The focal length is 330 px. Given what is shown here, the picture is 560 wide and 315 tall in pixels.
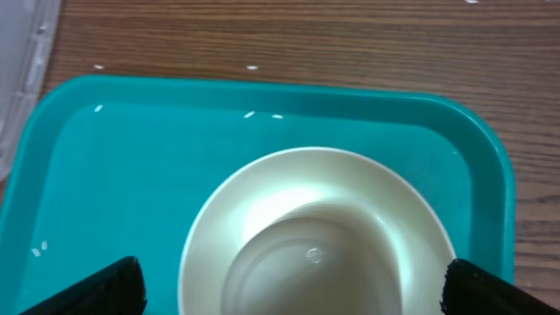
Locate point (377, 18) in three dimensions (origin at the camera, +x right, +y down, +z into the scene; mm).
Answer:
(64, -90, 210)

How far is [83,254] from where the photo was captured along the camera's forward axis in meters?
0.22

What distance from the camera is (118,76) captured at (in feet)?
0.75

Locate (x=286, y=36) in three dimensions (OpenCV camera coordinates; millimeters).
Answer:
(5, -82, 222)

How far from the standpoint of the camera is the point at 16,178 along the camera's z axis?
227 millimetres

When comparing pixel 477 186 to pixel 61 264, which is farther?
pixel 61 264

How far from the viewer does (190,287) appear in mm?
148

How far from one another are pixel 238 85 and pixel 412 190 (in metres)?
0.12

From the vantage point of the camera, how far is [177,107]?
22.6 cm

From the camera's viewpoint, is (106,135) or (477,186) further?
(106,135)

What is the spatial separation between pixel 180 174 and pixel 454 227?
16.5 cm

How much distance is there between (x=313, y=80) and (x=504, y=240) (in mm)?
137

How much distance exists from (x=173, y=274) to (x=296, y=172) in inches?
4.24

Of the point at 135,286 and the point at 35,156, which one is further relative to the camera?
the point at 35,156

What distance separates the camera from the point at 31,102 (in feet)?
0.84

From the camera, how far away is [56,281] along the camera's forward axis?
221 mm

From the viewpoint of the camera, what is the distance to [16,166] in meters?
0.23
